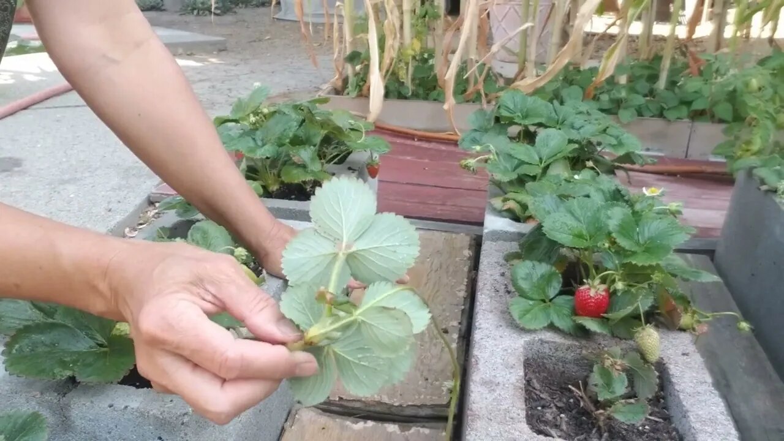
How far does the camera sit from the concrete block planter at x=567, y=354? No need to be exact.

about 76 cm

What's the distance from my viewpoint to the strawberry plant at x=603, y=261? No need to be exact.

about 78 cm

Depth estimate for the spot at x=500, y=234, please. No need to be exact.

about 90 cm

If I'm looking through this camera, how far away is the spot at x=191, y=313? No need to be exact.

about 57 cm

is the spot at x=364, y=322 closer than 90 cm to the camera
Write 1 for yes and 0 for no.

1

is the camera less than 130 cm away from the spot at x=273, y=137
Write 1 for yes and 0 for no.

1

